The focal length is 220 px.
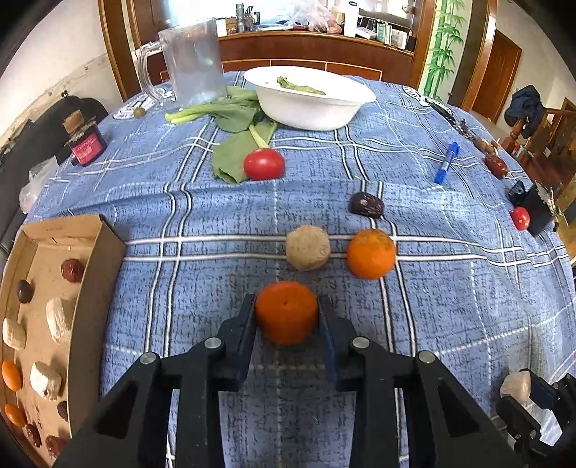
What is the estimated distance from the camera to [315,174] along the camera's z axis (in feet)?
0.613

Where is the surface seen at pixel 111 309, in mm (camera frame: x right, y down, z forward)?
(-131, 50, 120)

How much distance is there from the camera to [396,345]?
0.371 ft

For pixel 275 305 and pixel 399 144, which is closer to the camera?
pixel 275 305

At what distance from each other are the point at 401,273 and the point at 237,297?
0.361 ft

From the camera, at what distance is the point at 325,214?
0.158 meters

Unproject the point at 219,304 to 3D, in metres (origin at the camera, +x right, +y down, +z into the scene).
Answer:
(-0.041, 0.038, 0.127)

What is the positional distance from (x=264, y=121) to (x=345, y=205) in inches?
5.92

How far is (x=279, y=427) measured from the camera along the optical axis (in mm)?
89

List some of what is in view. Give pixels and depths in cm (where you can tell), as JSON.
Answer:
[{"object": "white bowl", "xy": [310, 97], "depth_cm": 17.2}, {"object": "glass pitcher", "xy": [191, 61]}, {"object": "cardboard tray", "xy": [95, 288]}, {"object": "small tomato", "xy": [520, 218]}, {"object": "orange tangerine", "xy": [286, 311], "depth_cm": 10.1}, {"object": "tan round cake", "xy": [308, 247], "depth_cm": 13.2}]

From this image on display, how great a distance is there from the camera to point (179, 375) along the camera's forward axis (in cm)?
6.2

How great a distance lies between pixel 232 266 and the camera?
139 millimetres

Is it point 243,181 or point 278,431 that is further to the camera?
point 243,181

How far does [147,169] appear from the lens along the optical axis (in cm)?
19.7

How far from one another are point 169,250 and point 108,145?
0.275m

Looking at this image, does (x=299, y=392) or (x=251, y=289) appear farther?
(x=251, y=289)

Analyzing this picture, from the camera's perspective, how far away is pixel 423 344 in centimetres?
11.1

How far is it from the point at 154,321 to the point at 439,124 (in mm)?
449
